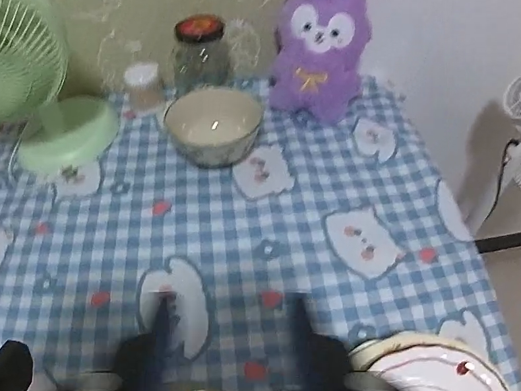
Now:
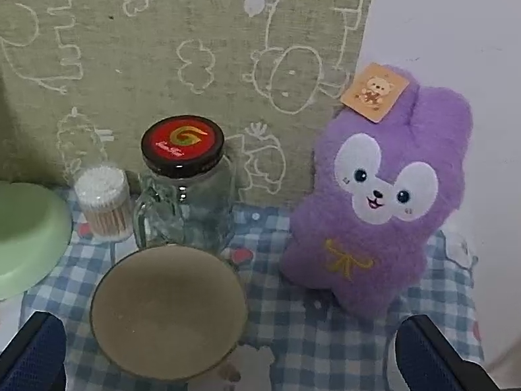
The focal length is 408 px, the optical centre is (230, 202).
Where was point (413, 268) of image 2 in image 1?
[353, 78]
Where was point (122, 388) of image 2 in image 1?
[190, 184]
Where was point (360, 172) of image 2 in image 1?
[307, 25]
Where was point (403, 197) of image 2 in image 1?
[334, 33]
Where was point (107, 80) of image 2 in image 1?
[137, 5]
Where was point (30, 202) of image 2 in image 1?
[85, 104]
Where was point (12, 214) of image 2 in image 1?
[71, 114]
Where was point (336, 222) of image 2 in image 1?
[299, 56]
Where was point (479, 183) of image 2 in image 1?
[387, 37]
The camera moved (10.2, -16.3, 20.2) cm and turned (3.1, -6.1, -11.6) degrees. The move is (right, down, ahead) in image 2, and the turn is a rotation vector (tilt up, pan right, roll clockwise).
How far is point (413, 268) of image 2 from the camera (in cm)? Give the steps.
In image 1: (353, 78)
Lens distortion: too large to triangulate
Estimated depth: about 33.6 cm
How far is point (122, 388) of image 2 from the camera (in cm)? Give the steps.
In image 1: (190, 184)
Lens distortion: too large to triangulate
Estimated depth: about 32.7 cm
